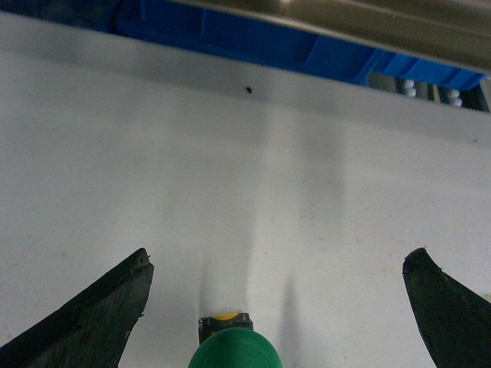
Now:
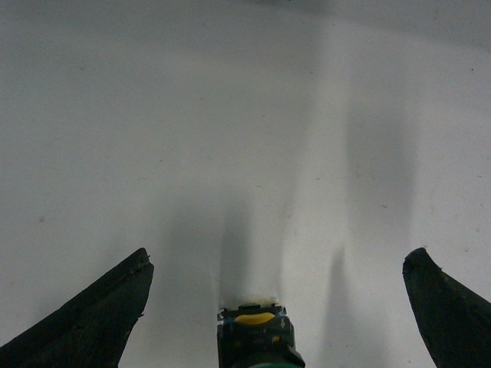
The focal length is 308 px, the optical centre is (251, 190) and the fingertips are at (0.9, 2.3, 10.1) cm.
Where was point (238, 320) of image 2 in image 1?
[214, 317]
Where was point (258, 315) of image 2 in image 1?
[228, 314]
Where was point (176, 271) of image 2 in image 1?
[166, 291]
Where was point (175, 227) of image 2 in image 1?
[166, 258]
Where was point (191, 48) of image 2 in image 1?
[180, 127]
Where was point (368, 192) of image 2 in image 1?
[309, 229]
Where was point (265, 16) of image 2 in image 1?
[233, 104]
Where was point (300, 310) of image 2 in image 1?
[261, 319]
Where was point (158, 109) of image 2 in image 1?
[155, 170]
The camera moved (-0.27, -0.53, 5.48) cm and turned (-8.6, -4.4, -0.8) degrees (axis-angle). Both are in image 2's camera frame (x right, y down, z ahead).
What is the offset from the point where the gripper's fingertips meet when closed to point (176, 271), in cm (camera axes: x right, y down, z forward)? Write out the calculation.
Match in image 1: (166, 291)
Lens distortion: small
Corrected for the turn = (166, 291) rotated by (8.6, 4.4, 0.8) degrees = (193, 240)
Disparity in y = 240 - 271 = -31 px
Pixels from centre = 240 - 190 = 50 px
Depth = (focal length * move down - pixels from centre * move ahead) / disparity = (308 * (-0.53) - 50 * 5.48) / (-31) = (-163.24 - 274) / (-31) = -437.24 / (-31) = 14.1 cm
Right of the camera = (x - centre x) * depth / focal length = (176 - 251) * 14.1 / 308 = -3.4 cm
Down from the camera = (y - centre y) * depth / focal length = (271 - 190) * 14.1 / 308 = 3.7 cm
From the fingertips = (right, down, depth) - fingertips = (-3.4, 3.7, 14.1) - (0.9, 2.3, 10.1) = (-4.3, 1.4, 4.0) cm
Would closing now pinch that exact spot? no
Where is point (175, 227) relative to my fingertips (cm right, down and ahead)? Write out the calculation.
Match in image 1: (166, 258)
Lens distortion: small
Corrected for the turn = (166, 258) rotated by (8.6, 4.4, 0.8) degrees = (192, 209)
Disparity in y = 209 - 227 = -18 px
Pixels from centre = 209 - 190 = 19 px
Depth = (focal length * move down - pixels from centre * move ahead) / disparity = (308 * (-0.53) - 19 * 5.48) / (-18) = (-163.24 - 104.12) / (-18) = -267.36 / (-18) = 14.9 cm
Right of the camera = (x - centre x) * depth / focal length = (175 - 251) * 14.9 / 308 = -3.7 cm
Down from the camera = (y - centre y) * depth / focal length = (227 - 190) * 14.9 / 308 = 1.8 cm
From the fingertips = (right, down, depth) - fingertips = (-3.7, 1.8, 14.9) - (0.9, 2.3, 10.1) = (-4.6, -0.5, 4.8) cm
Would closing now pinch that exact spot? no
